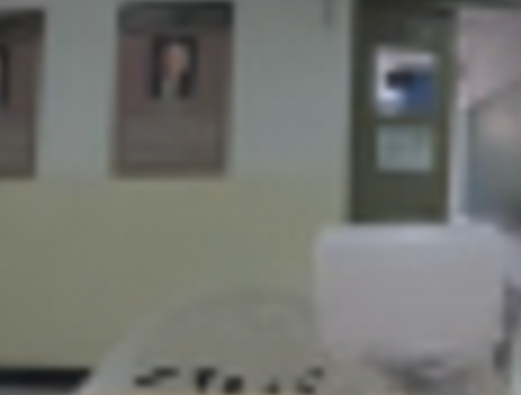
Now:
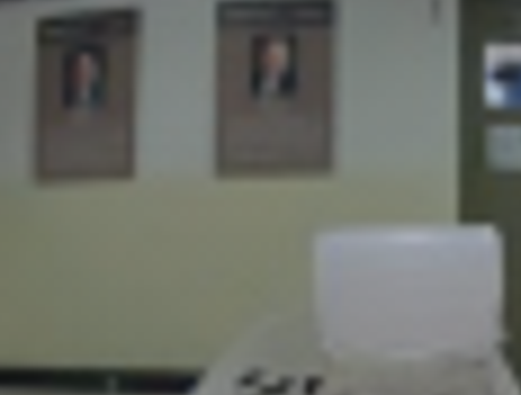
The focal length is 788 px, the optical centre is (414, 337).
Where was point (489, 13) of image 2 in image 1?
[382, 19]
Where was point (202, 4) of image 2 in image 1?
[105, 6]
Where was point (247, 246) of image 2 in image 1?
[142, 245]
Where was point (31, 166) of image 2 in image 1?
out of view
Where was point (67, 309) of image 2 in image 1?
out of view
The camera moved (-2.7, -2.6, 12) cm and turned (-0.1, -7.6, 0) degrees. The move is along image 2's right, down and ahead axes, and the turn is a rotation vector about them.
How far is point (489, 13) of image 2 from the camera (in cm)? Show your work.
In image 1: (382, 19)
Lens distortion: too large to triangulate
Estimated depth ~ 356.7 cm
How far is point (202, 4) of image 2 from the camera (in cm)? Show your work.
In image 1: (105, 6)
Lens distortion: too large to triangulate
Estimated depth ~ 345.7 cm
